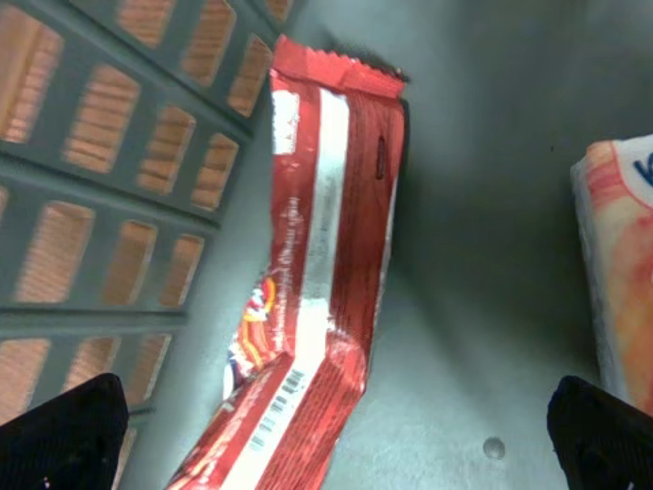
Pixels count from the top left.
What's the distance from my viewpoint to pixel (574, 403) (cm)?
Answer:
8.5 cm
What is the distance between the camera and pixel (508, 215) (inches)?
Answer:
5.7 in
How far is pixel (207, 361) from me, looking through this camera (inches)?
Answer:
6.5 in
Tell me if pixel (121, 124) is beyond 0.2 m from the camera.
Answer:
no
